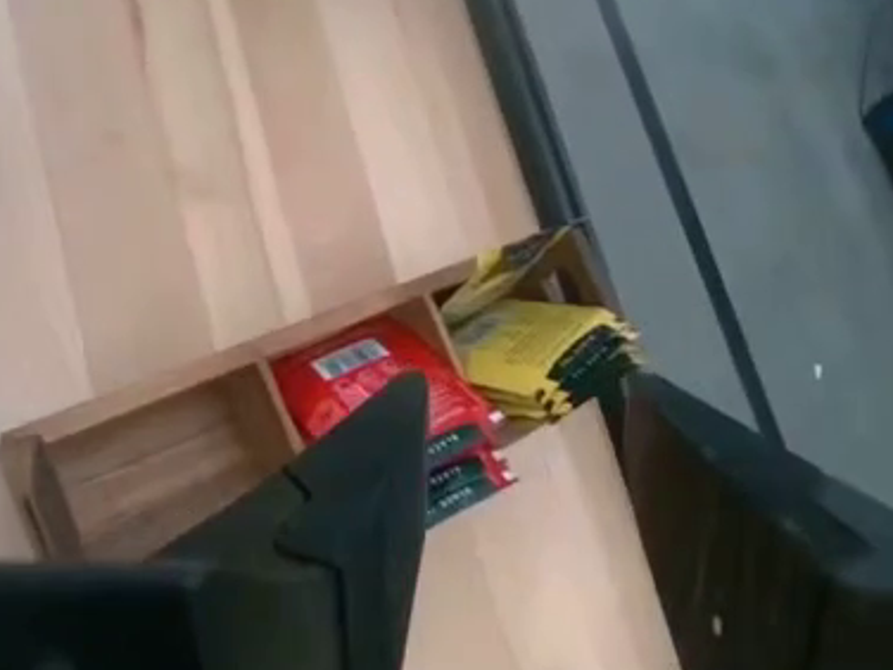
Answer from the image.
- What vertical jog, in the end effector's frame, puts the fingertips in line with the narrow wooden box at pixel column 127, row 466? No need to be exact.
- 0.10 m down
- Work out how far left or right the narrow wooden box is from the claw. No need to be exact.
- 0.13 m to the left
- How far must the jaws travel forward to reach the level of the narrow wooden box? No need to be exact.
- ~0.14 m
